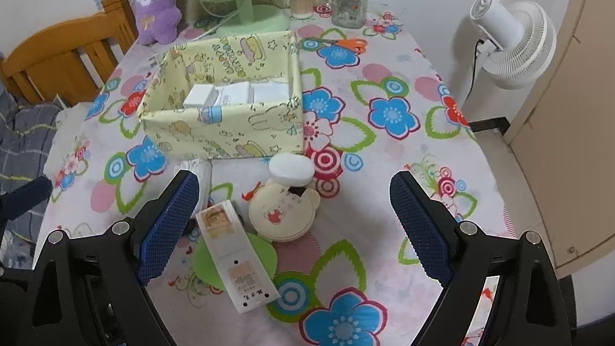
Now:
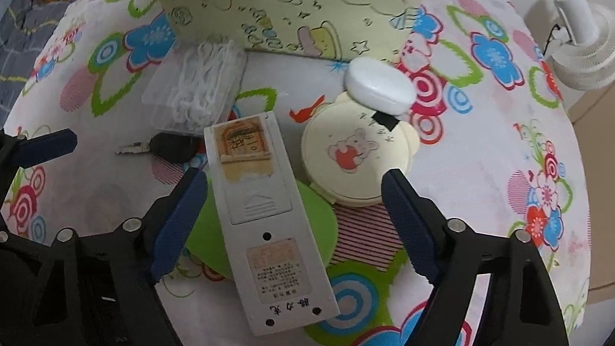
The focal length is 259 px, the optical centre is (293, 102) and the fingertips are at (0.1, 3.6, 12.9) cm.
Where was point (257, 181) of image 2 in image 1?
[226, 236]
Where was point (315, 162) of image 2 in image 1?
[257, 222]
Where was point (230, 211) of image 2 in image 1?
[216, 253]
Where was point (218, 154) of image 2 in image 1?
[205, 226]
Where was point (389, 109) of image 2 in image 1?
[297, 184]
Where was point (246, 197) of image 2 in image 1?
[222, 245]
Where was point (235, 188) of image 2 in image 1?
[216, 241]
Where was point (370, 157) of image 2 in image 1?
[288, 214]
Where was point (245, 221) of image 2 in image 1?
[224, 256]
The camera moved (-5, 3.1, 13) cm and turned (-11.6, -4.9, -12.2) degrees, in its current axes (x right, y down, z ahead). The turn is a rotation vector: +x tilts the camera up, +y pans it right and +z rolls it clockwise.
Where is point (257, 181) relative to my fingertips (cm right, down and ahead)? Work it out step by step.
Same point in image 1: (226, 236)
Lens distortion: too large to triangulate
Estimated depth ≈ 12.8 cm
Right of the camera ≈ -1.9 cm
Down from the camera ≈ 4.0 cm
Offset = (right, down, depth) - fingertips = (-1.9, 4.0, 12.8) - (0.1, 3.6, 12.9) = (-2.0, 0.4, -0.1) cm
Would closing now pinch that exact spot? yes
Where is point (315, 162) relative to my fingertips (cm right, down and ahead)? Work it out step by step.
Same point in image 1: (257, 222)
Lens distortion: too large to triangulate
Estimated depth ≈ 15.3 cm
Right of the camera = (x - centre x) · depth / focal length = (315 - 293) · 15.3 / 259 = 1.3 cm
Down from the camera = (y - centre y) · depth / focal length = (162 - 102) · 15.3 / 259 = 3.5 cm
Offset = (right, down, depth) - fingertips = (1.3, 3.5, 15.3) - (0.1, 3.6, 12.9) = (1.2, -0.1, 2.4) cm
Would closing now pinch that exact spot? no
